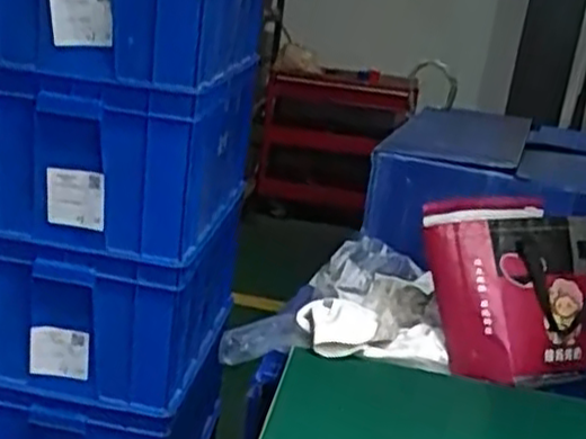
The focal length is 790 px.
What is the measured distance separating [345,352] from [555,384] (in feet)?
0.948

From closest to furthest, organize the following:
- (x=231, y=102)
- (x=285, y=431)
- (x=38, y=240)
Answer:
1. (x=285, y=431)
2. (x=38, y=240)
3. (x=231, y=102)

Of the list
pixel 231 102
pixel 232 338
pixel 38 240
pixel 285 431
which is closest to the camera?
pixel 285 431

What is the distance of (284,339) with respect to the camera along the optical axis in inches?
44.81

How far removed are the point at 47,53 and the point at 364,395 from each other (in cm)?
70.3

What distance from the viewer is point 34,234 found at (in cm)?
128.7

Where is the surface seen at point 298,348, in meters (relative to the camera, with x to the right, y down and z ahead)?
(0.007, 0.178, 1.090)

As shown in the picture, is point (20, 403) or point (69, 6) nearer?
point (69, 6)

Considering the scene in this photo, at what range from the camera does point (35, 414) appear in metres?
1.389

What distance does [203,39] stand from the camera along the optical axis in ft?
4.166

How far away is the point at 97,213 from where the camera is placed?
1259mm

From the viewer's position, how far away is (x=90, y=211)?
1.263 meters

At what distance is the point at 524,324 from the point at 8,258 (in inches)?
32.67

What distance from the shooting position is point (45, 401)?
1381mm

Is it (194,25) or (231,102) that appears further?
(231,102)

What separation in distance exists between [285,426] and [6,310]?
58.6 centimetres

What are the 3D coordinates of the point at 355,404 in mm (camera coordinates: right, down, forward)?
(85, 251, 1071)

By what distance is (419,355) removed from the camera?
1.133 meters

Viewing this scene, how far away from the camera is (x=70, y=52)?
47.07 inches

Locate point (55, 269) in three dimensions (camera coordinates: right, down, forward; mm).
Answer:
(-394, 83, 1292)

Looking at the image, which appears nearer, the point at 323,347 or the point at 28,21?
the point at 323,347

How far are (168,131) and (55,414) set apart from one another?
56.2 cm

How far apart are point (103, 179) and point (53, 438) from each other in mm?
505
